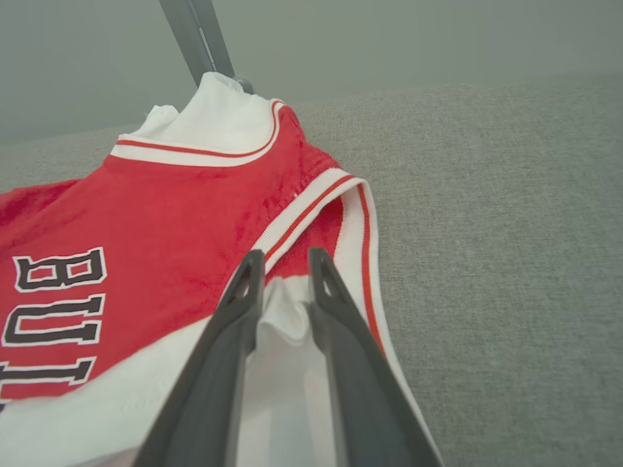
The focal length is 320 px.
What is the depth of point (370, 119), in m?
0.236
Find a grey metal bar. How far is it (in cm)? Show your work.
Location: (197, 32)
Edges: (183, 56), (222, 38)
Size in the image = sqrt((222 - 183)^2 + (56 - 38)^2) = 43 px
Real size: about 7.2 cm
Depth = focal length * real size / size in the image = 320 * 7.2 / 43 = 53.6 cm
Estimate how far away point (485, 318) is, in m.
0.136
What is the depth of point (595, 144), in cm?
18.2
